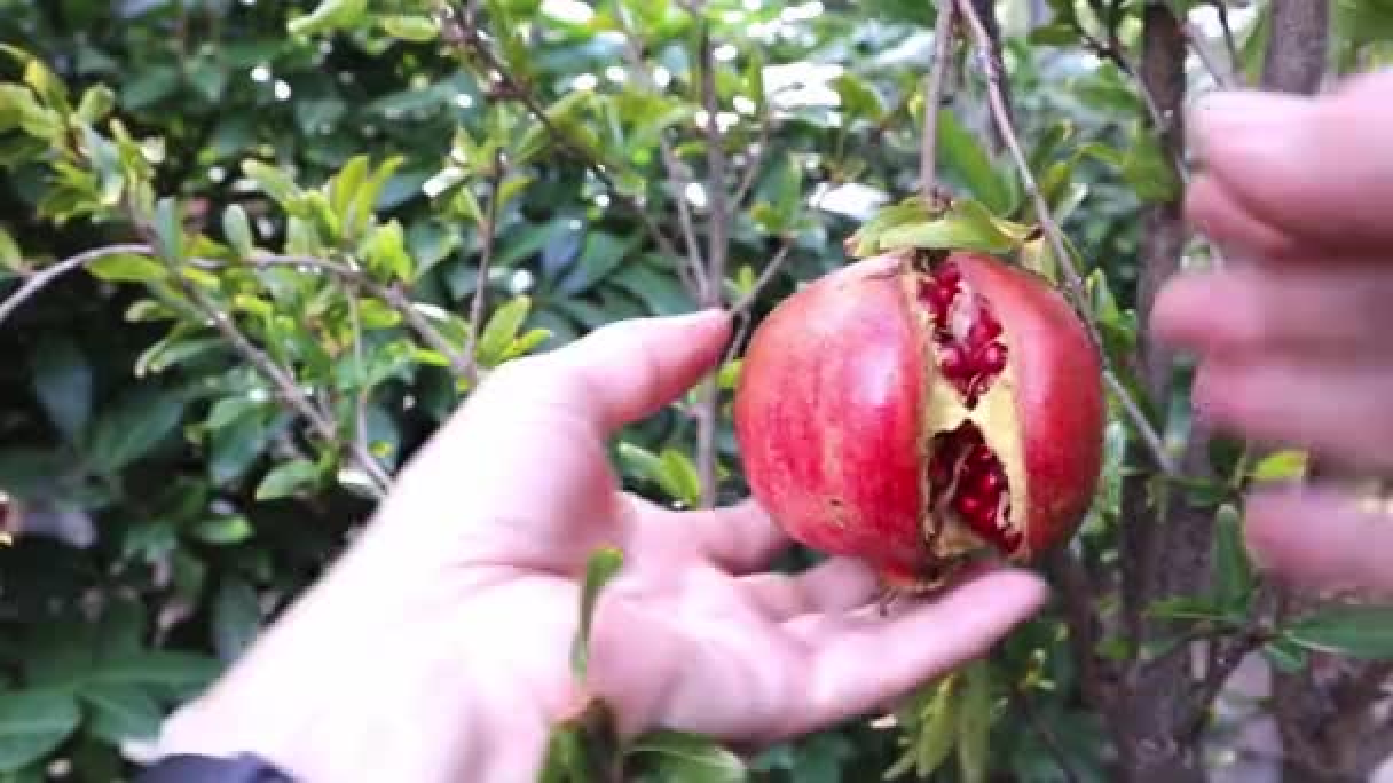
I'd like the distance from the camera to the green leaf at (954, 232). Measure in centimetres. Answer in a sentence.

Looking through the camera, the green leaf at (954, 232) is about 58.9 cm away.

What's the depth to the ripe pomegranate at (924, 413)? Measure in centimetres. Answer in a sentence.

The distance between the lens and the ripe pomegranate at (924, 413) is 61.4 cm.

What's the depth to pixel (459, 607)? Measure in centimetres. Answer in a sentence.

The distance from the camera to pixel (459, 607) is 66.4 cm.

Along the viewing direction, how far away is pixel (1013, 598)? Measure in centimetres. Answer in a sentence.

The depth of pixel (1013, 598) is 65.0 cm.

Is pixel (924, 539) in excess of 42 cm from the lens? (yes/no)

Yes

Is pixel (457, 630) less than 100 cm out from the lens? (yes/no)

Yes

